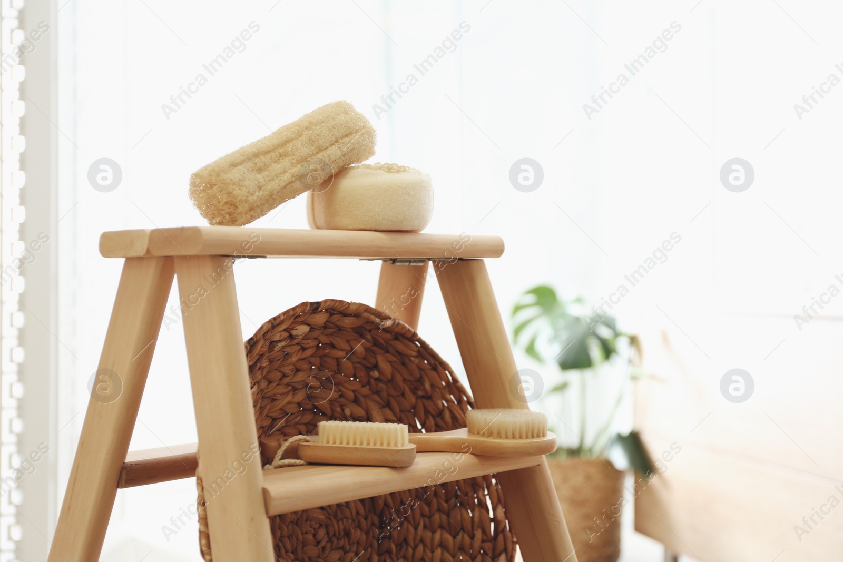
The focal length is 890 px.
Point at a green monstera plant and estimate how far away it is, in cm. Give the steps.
Location: (581, 361)
Edge pixels: (538, 286), (643, 473)
Size in pixels = sqrt((643 - 538)^2 + (473 - 286)^2) = 214 px
Real size: about 40.9 cm
Distance = focal length * real size / size in pixels = 890 * 40.9 / 214 = 170.1 cm
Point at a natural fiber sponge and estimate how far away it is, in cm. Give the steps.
Location: (282, 165)
Edge pixels: (196, 207), (369, 121)
Size in pixels = sqrt((369 - 196)^2 + (207 - 121)^2) = 193 px
Real size: about 16.6 cm
Distance = focal length * real size / size in pixels = 890 * 16.6 / 193 = 76.5 cm
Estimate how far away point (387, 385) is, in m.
0.94
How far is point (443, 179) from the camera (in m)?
1.69
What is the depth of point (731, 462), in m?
1.45
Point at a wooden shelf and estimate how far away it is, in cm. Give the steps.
Location: (323, 477)
Edge pixels: (120, 477), (539, 463)
Size in pixels = sqrt((539 - 120)^2 + (477 - 463)^2) = 419 px
Real size: about 35.0 cm
Distance = focal length * real size / size in pixels = 890 * 35.0 / 419 = 74.3 cm
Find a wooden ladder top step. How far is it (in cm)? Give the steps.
Location: (295, 244)
Edge pixels: (99, 240), (501, 247)
Size in pixels = sqrt((501 - 99)^2 + (247 - 240)^2) = 402 px
Real size: about 33.7 cm
Distance = focal length * real size / size in pixels = 890 * 33.7 / 402 = 74.6 cm
